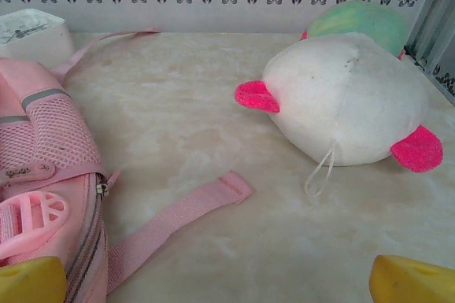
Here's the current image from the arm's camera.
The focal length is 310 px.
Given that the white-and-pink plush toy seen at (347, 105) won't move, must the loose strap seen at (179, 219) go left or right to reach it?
right
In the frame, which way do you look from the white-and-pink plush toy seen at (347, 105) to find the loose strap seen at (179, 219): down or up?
down
